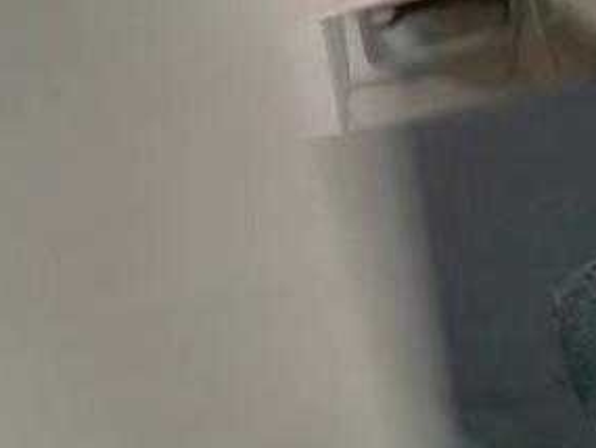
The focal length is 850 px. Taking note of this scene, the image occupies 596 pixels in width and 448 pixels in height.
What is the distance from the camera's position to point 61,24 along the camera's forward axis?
0.050 meters

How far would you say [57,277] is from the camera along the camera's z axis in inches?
2.09

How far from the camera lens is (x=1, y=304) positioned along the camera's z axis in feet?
0.171

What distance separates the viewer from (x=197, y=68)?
0.054 meters

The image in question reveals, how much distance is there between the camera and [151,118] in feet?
0.174

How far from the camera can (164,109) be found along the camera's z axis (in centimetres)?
5.3

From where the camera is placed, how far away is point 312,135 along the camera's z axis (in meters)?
0.057
